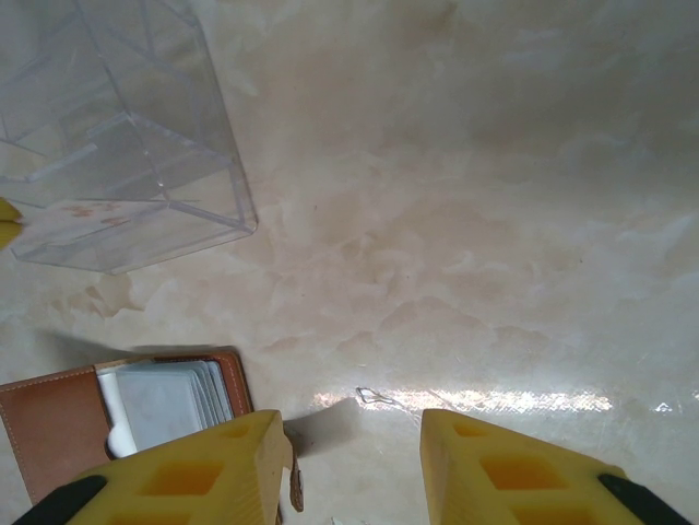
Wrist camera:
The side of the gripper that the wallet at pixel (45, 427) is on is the left.
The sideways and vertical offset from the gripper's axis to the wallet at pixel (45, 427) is 18 centimetres to the left and 13 centimetres down.
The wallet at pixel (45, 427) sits 26 centimetres from the camera.
